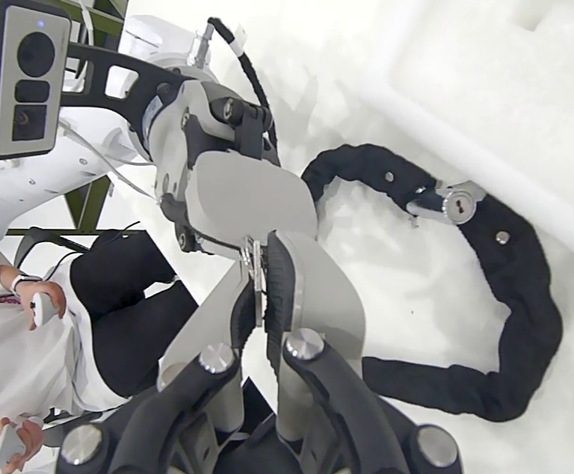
**Question:** I'd like the distance from the camera to point (71, 247).
**Answer:** 98.7 cm

**Question:** What's the depth to point (235, 104)?
**Answer:** 16.5 cm

**Question:** How far does the camera sit from point (199, 116)?
**Answer:** 17.7 cm

**Question:** I'd like the distance from the camera to point (326, 442).
**Answer:** 7.5 cm

**Question:** farther from camera: point (206, 47) than point (415, 8)? (yes/no)
**Answer:** yes

**Question:** Depth of point (10, 312) from the viewer?
**Answer:** 74.2 cm

